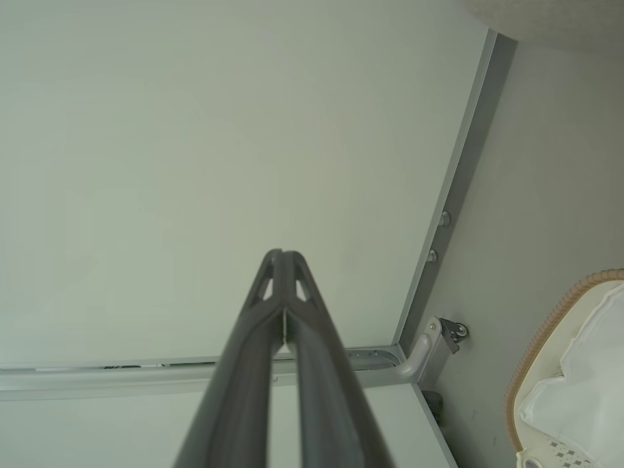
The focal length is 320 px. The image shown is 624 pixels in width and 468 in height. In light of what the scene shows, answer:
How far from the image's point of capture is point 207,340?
0.833m

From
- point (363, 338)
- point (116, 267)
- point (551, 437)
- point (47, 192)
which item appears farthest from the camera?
point (363, 338)

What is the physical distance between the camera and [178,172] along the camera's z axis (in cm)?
60.1

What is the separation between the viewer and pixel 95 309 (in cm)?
71.6

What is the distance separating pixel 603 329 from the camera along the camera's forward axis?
1.273 ft

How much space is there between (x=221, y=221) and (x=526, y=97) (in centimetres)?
62.0

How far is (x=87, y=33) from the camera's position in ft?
1.509

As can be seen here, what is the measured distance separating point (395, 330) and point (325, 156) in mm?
569

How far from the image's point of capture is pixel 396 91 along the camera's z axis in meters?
0.603

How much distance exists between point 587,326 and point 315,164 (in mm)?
472

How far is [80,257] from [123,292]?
124 mm

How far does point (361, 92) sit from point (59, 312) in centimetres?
84.7

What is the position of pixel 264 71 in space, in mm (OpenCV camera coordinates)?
(-82, -285, 545)

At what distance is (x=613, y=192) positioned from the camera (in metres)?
0.469

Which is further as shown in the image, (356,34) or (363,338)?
(363,338)

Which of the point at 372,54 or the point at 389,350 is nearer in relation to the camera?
the point at 372,54

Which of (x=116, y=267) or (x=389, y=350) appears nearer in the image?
(x=116, y=267)

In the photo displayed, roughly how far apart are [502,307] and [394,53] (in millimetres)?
525

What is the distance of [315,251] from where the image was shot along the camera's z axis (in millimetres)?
759

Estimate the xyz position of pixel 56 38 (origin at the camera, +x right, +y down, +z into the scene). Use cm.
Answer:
(-41.1, -31.9, 45.2)

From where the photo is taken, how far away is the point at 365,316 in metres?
0.897

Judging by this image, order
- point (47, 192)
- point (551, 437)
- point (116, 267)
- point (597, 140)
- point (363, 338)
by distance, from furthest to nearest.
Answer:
point (363, 338) > point (116, 267) > point (47, 192) > point (597, 140) > point (551, 437)

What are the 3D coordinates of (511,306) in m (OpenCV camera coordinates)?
(0.379, 0.139, 0.650)
